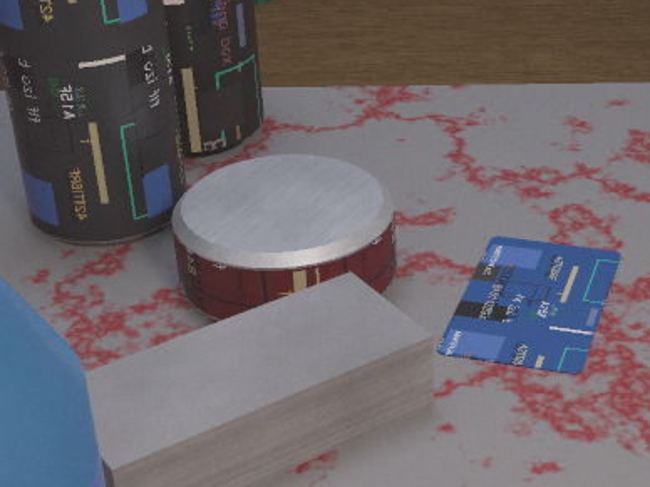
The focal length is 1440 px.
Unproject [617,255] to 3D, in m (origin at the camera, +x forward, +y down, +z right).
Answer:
(0.572, 0.005, 0.117)

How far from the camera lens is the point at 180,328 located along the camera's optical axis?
0.548 meters

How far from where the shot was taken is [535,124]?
67.8 centimetres

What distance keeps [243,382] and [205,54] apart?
214 millimetres

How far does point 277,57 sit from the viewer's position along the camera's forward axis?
2.894 metres

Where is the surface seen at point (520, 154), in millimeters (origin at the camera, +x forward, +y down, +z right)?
(653, -40, 89)

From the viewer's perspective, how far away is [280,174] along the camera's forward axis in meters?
0.574

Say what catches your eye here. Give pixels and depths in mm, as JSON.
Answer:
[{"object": "block", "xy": [253, 399], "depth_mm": 459}, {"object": "can", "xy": [87, 74], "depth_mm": 560}, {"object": "card", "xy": [531, 305], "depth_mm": 545}]

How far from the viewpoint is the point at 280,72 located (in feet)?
9.286

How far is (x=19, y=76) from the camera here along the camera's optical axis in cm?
56.9

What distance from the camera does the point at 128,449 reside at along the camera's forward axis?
44.1 cm

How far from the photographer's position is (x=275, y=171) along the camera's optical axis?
22.71 inches
